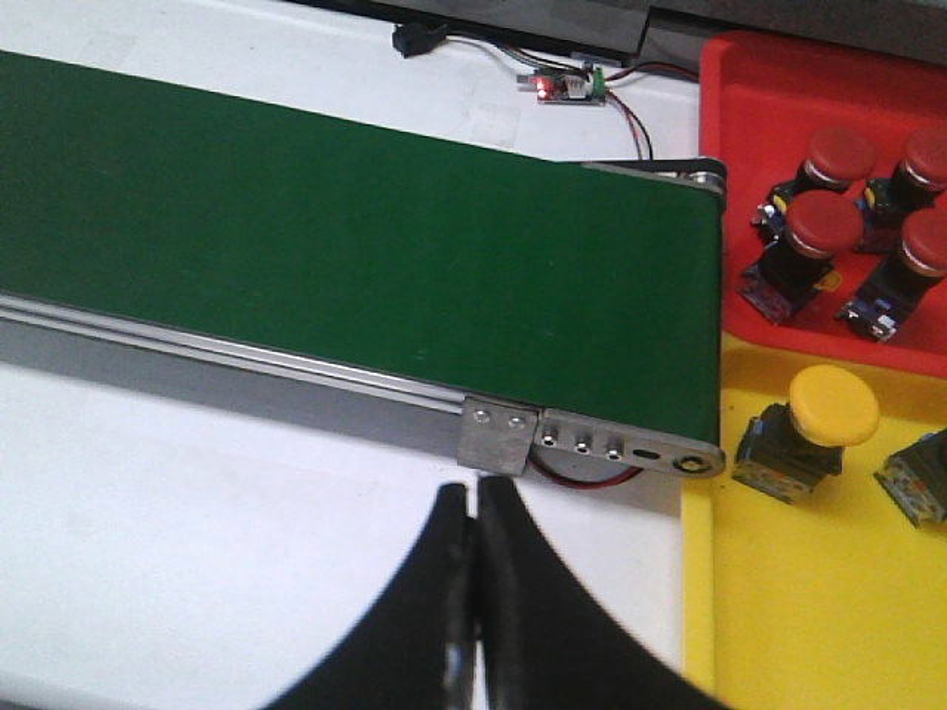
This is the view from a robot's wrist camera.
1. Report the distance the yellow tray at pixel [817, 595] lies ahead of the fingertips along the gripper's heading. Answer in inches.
7.2in
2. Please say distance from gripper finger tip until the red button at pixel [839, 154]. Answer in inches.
14.3in
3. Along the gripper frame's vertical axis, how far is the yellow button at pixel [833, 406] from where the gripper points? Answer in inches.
down: 2.6in
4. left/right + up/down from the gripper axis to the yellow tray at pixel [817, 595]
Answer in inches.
right: 6.2in and down: 6.4in
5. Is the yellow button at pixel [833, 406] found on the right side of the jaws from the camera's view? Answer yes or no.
yes
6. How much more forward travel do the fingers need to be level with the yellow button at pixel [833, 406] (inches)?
7.3in
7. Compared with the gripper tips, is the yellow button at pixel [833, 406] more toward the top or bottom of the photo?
top
